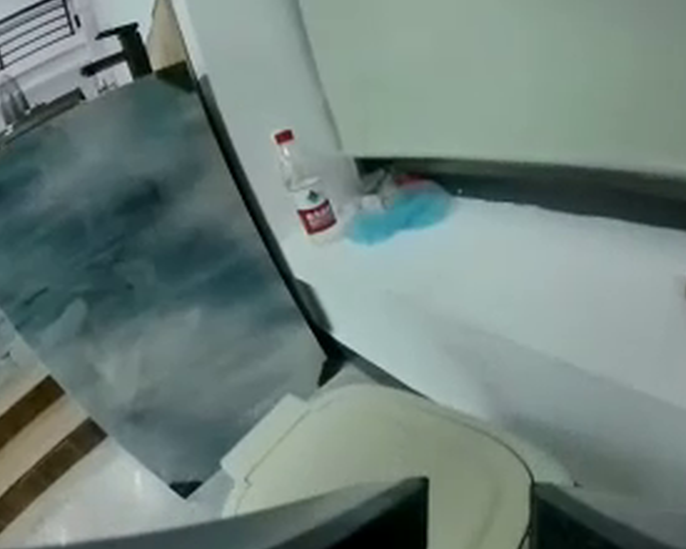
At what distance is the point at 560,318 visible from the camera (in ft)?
1.188

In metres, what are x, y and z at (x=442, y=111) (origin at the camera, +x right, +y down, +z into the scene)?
(0.145, -0.262, 0.561)

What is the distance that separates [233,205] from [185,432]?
1.697ft

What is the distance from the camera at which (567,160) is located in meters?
0.418

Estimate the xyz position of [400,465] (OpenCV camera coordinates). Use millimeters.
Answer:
(39, 152, 280)

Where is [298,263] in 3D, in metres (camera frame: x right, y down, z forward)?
(-0.098, -0.025, 0.853)

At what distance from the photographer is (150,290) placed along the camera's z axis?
0.770 m

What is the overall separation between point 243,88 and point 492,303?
0.651m

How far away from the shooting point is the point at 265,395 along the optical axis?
0.960 meters

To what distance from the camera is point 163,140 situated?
71.9 centimetres

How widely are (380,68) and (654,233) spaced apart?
0.531 meters

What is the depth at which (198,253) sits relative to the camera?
31.66 inches

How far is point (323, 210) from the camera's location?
2.434ft

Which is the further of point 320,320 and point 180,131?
point 320,320

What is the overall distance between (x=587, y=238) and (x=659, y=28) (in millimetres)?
302

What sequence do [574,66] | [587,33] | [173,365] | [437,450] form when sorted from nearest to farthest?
1. [437,450]
2. [587,33]
3. [574,66]
4. [173,365]

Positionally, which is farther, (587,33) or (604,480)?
(604,480)

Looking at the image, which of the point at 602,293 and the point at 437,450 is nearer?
the point at 437,450

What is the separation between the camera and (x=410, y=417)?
0.318m

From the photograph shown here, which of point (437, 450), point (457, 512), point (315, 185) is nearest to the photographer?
point (457, 512)

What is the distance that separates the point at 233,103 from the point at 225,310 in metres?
0.426

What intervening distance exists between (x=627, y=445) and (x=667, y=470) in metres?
0.051

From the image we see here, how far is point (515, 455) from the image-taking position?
24.2 cm
